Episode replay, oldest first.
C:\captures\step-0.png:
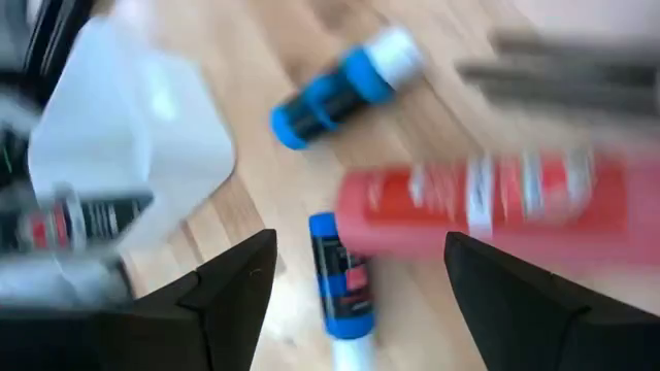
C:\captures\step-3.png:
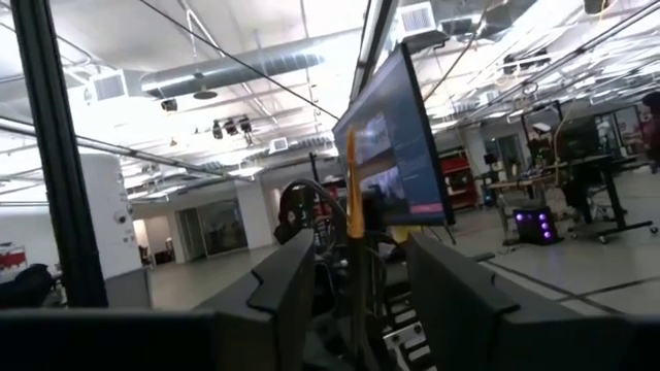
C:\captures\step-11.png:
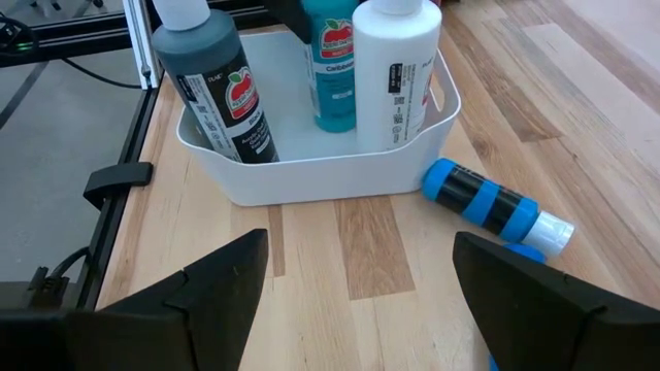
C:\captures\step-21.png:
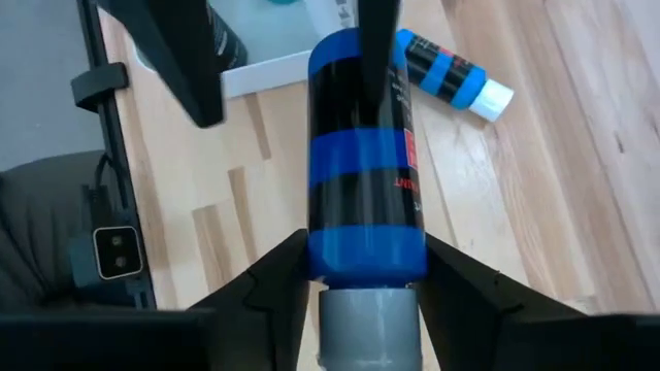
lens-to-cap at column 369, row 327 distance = 76mm.
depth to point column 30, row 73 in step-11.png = 2071mm.
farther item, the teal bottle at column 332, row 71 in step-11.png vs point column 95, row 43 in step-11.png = Point column 95, row 43 in step-11.png.
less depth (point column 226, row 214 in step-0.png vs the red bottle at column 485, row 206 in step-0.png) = The red bottle at column 485, row 206 in step-0.png.
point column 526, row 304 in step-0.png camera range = 69mm.
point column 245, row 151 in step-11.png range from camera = 244mm.
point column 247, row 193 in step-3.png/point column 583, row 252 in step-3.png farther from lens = Point column 247, row 193 in step-3.png.
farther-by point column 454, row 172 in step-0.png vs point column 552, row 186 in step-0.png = 26mm.
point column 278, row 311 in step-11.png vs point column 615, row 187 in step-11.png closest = Point column 278, row 311 in step-11.png.
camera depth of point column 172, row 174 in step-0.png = 242mm.
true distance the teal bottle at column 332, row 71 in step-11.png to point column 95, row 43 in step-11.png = 404mm.
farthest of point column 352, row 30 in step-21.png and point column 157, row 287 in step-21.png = Point column 157, row 287 in step-21.png.
